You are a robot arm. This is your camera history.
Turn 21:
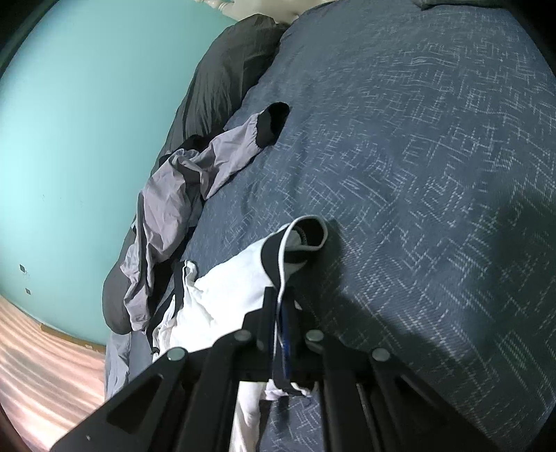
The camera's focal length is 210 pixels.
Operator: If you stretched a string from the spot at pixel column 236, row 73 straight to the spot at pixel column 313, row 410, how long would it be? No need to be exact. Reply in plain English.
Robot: About 861 mm apart.
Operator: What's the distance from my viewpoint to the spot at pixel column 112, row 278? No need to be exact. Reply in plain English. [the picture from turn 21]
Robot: 926 mm, roughly.
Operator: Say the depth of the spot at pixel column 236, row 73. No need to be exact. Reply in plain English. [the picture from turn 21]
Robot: About 582 mm.
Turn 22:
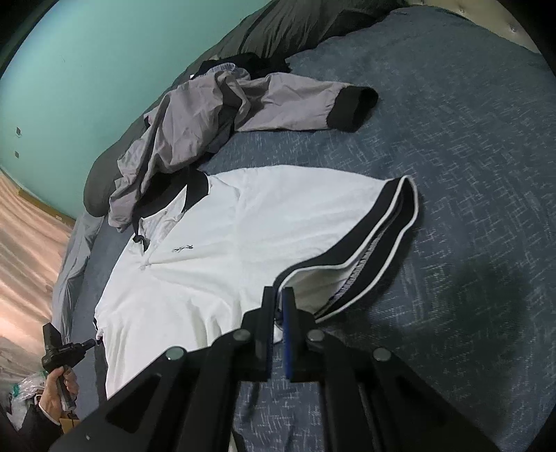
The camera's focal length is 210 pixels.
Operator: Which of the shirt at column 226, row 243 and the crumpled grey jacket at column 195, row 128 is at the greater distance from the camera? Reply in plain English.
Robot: the crumpled grey jacket
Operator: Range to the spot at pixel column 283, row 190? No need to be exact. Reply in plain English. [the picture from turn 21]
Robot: 214 mm or so.
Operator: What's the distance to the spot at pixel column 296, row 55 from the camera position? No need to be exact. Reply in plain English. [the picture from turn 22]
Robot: About 475 mm.
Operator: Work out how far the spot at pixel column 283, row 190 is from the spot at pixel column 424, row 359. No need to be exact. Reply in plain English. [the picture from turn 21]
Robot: Close to 189 mm.
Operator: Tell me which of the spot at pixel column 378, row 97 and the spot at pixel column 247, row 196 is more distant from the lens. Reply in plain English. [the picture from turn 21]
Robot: The spot at pixel column 247, row 196 is farther.
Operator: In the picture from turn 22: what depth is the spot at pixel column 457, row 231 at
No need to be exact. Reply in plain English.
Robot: 116 mm from the camera.
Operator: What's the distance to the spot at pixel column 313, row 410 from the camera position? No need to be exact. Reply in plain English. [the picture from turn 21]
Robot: Close to 101 mm.
